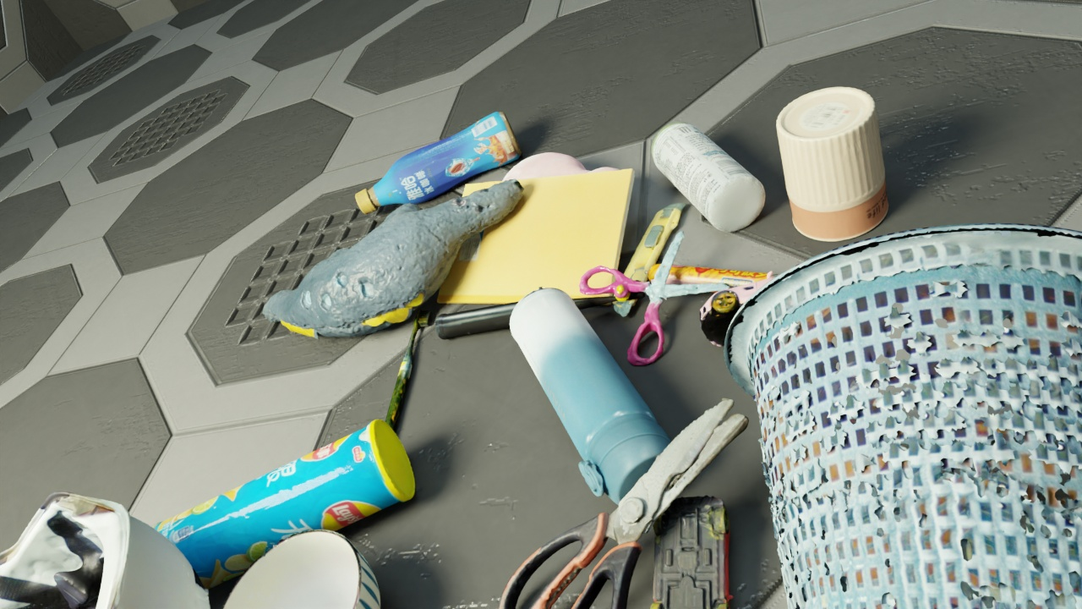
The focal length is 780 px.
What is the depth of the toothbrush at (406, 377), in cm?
75.6
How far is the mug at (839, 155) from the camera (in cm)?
68.3
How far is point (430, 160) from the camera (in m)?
0.961
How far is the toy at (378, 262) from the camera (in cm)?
83.0
